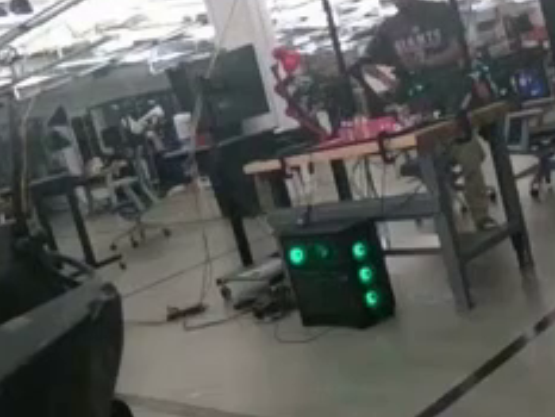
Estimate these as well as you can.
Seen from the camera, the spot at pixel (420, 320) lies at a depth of 343.5 cm.
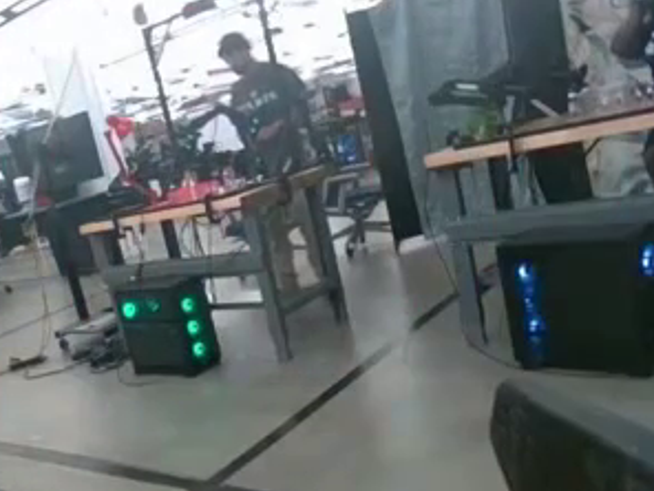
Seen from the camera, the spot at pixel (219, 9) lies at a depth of 442.5 cm.
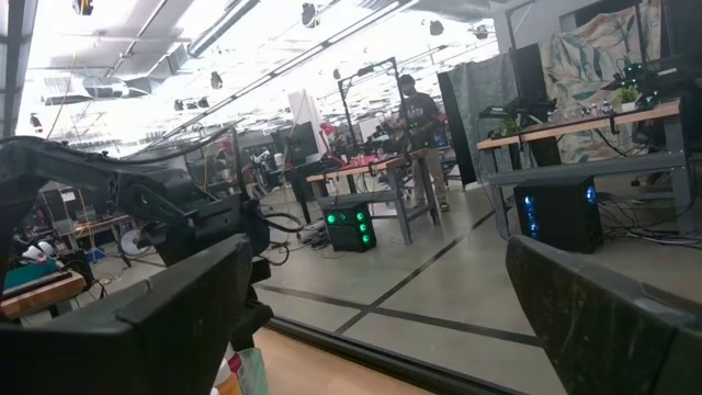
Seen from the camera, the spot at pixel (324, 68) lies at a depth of 488.1 cm.
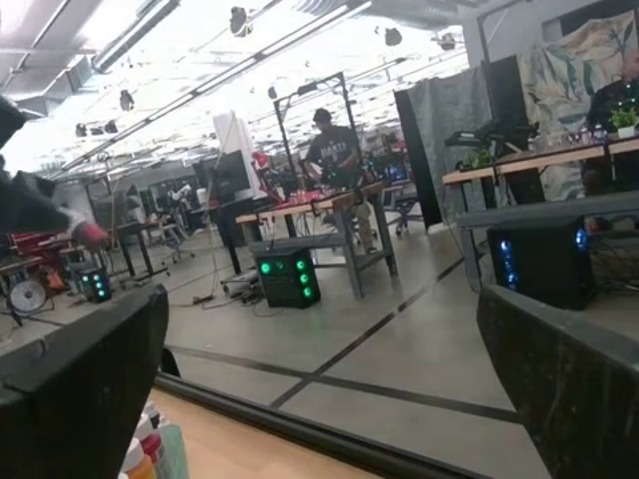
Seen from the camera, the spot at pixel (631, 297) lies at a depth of 245.7 cm.
